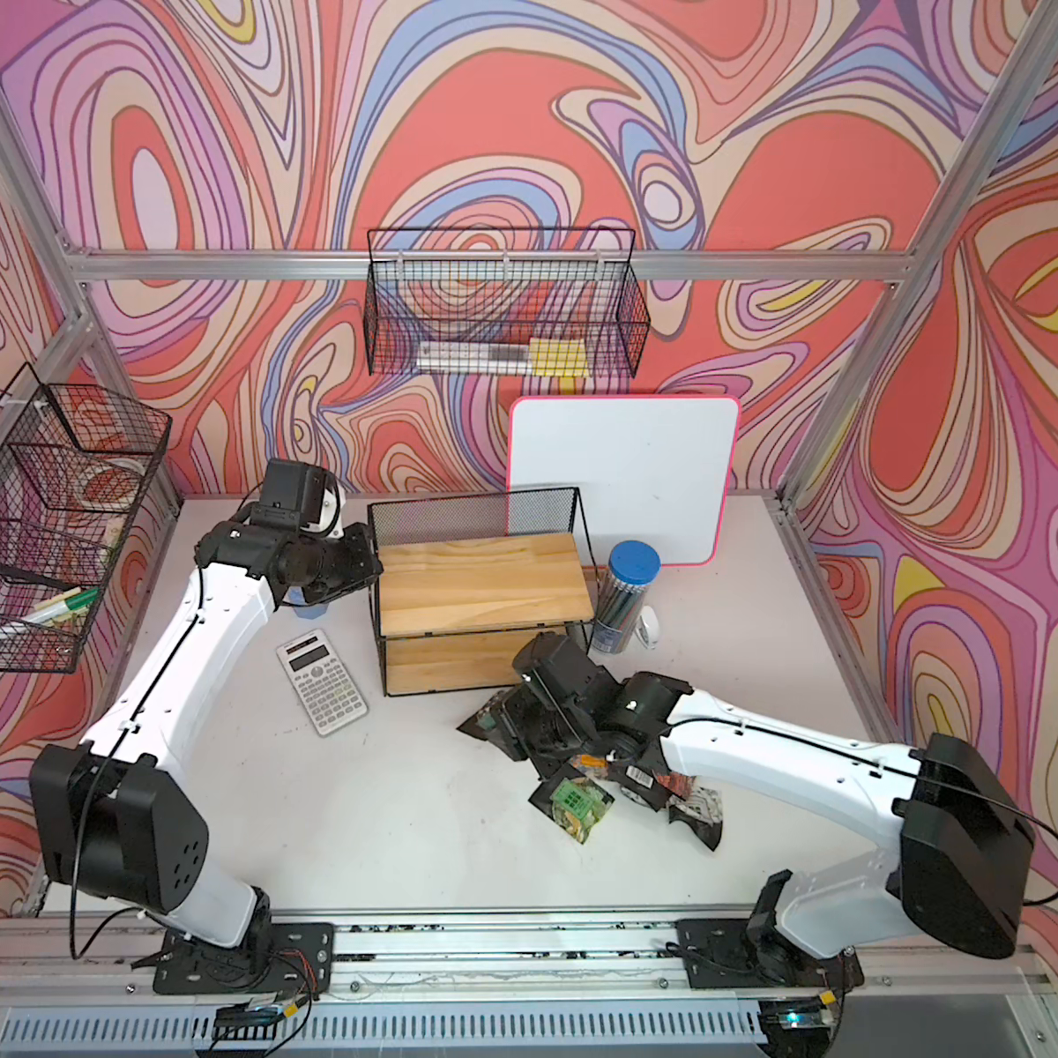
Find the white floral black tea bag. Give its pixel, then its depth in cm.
(704, 810), 84.9 cm
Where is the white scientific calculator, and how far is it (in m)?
(327, 695), 0.950 m
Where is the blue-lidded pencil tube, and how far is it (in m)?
(631, 565), 0.870 m
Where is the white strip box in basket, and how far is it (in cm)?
(441, 356), 82.9 cm
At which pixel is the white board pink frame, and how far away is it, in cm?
(657, 471), 99.2 cm
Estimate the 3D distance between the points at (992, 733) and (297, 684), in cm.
91.2
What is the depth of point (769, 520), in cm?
120.0
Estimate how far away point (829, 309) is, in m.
0.984
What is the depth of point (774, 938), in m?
0.648
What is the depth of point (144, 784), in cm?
41.9
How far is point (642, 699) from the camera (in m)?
0.597
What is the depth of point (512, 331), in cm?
102.5
